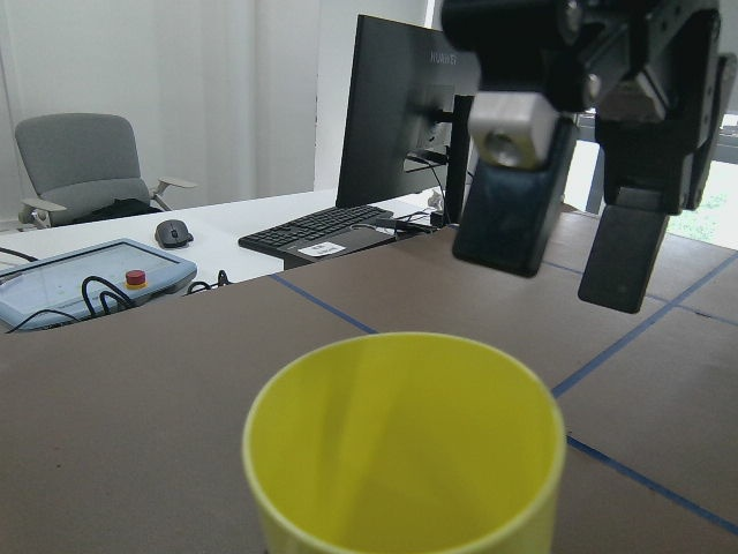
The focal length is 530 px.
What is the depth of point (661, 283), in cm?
81.4
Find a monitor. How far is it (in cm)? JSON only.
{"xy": [397, 105], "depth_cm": 98.6}
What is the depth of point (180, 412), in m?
0.450
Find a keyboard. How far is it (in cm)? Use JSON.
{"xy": [317, 225], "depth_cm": 124.8}
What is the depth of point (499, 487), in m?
0.144
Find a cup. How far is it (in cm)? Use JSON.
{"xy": [404, 443], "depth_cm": 15.8}
